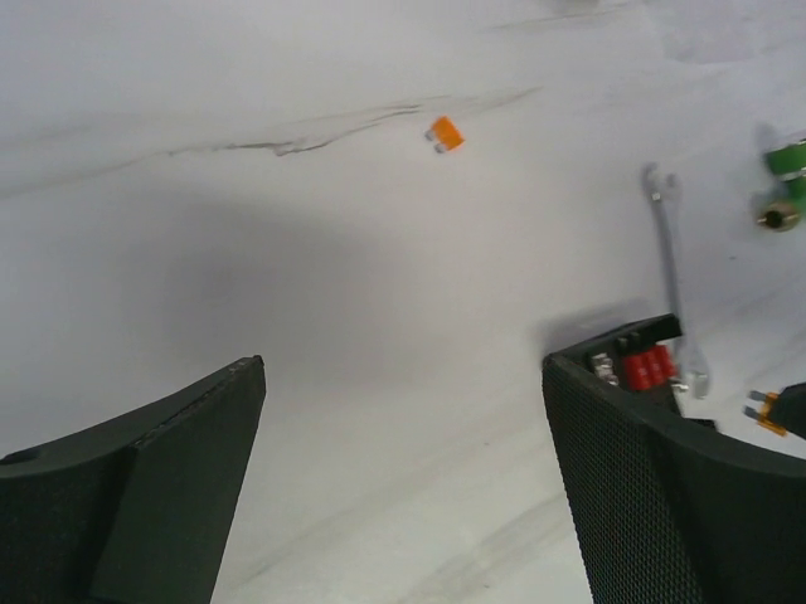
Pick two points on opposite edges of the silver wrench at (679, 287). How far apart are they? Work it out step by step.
Actual size: about 17.4 cm
Opposite edges: (658, 166), (699, 398)
Apparent size = sqrt((699 - 658)^2 + (398 - 166)^2) = 236 px
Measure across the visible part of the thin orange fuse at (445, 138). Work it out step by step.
Actual size: about 1.9 cm
Opposite edges: (434, 122), (453, 148)
Apparent size = sqrt((453 - 434)^2 + (148 - 122)^2) = 32 px
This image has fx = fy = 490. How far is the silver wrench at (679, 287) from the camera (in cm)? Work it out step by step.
Distance from the camera = focal length * actual size / apparent size = 490 * 17.4 / 236 = 36.1 cm
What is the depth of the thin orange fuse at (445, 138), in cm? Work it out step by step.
Distance from the camera = focal length * actual size / apparent size = 490 * 1.9 / 32 = 29.1 cm
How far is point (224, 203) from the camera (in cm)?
22.9
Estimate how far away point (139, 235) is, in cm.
21.1
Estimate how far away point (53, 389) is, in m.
0.187
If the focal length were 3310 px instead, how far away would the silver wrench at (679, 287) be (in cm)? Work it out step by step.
Distance from the camera = focal length * actual size / apparent size = 3310 * 17.4 / 236 = 244.0 cm
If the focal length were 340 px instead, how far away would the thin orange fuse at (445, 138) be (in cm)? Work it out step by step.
Distance from the camera = focal length * actual size / apparent size = 340 * 1.9 / 32 = 20.2 cm
